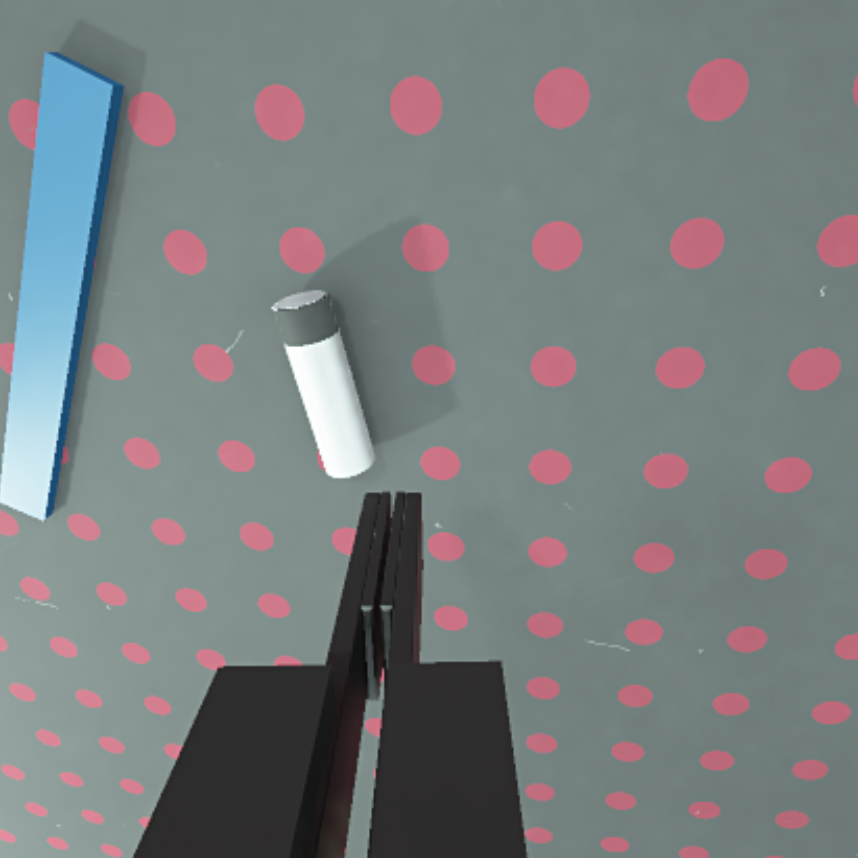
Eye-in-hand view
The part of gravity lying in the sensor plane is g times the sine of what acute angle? About 33°
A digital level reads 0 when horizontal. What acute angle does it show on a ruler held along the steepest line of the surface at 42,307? About 0°
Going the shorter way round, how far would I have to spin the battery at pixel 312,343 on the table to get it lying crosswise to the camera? About 78°
